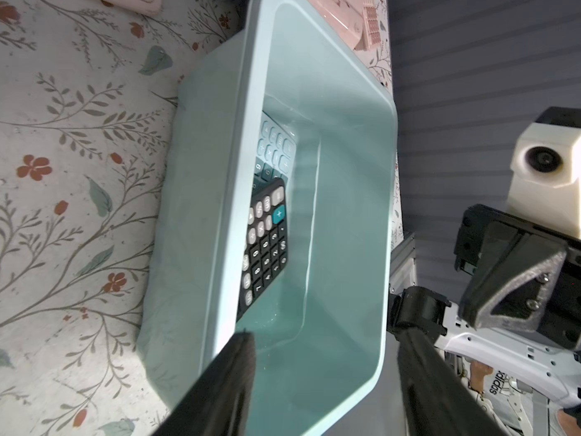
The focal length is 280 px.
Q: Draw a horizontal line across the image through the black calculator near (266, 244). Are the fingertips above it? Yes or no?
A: No
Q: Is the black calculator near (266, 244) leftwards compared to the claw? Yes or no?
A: Yes
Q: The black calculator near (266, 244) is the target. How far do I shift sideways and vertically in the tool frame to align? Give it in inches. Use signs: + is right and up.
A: [-2.4, -4.2]
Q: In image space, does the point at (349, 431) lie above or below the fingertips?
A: Below
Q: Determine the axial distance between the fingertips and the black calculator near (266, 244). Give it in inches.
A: 7.4
